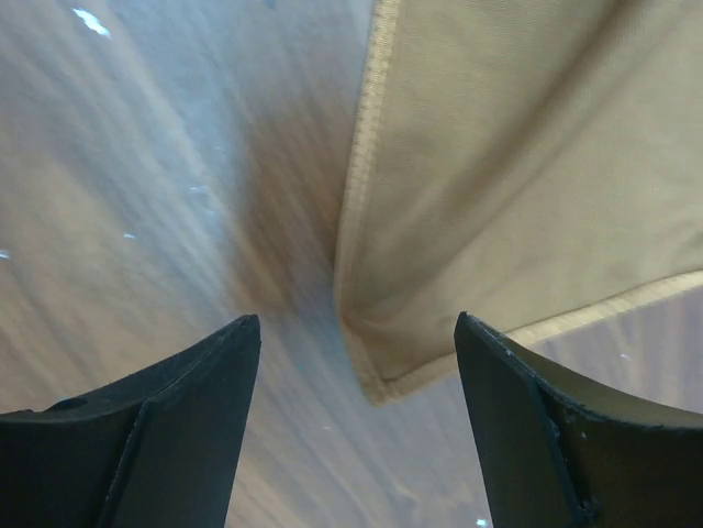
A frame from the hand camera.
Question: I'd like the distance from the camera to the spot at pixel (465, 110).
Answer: About 14.5 cm

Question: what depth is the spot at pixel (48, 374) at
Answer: About 17.5 cm

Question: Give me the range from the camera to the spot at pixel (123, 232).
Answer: About 15.4 cm

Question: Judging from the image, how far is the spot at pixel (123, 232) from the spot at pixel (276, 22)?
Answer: About 8.9 cm

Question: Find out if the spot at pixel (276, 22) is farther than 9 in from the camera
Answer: No

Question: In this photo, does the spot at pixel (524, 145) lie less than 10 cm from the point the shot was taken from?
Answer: No

